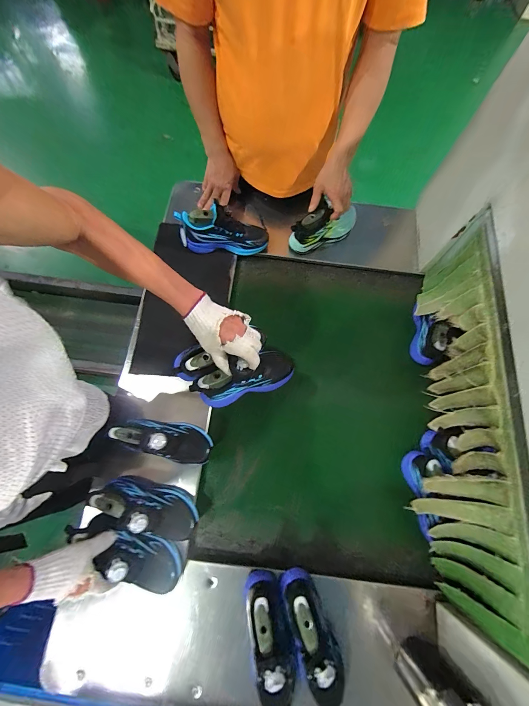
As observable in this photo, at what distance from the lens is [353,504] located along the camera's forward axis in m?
0.716

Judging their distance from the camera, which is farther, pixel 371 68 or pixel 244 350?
pixel 371 68

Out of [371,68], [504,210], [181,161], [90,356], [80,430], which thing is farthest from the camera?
[181,161]

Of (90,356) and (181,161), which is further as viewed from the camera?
(181,161)

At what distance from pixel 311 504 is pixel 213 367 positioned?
0.435m

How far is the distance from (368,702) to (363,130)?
4.029 feet

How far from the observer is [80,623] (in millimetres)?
740

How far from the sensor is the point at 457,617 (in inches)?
20.85

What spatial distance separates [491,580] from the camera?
48.2cm

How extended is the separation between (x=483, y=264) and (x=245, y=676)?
0.933 meters

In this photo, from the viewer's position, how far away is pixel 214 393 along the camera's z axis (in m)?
0.567

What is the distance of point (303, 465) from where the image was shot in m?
0.773

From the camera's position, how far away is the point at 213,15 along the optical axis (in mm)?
572

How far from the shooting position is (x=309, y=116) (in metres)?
0.646

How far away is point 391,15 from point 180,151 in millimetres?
1750

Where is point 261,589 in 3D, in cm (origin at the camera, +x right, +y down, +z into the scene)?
(-0.6, 46.7, 55.4)

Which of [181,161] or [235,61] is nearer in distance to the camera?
[235,61]

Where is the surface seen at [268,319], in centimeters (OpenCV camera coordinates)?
(1.5, -11.2, 95.0)

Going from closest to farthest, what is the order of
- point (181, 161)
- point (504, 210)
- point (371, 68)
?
1. point (504, 210)
2. point (371, 68)
3. point (181, 161)

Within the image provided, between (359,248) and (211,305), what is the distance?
26.49 inches

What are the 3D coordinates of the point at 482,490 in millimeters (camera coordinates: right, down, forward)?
(402, 254, 517)

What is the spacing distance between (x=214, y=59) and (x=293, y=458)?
0.988m

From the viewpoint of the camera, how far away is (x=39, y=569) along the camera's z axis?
1.365 ft
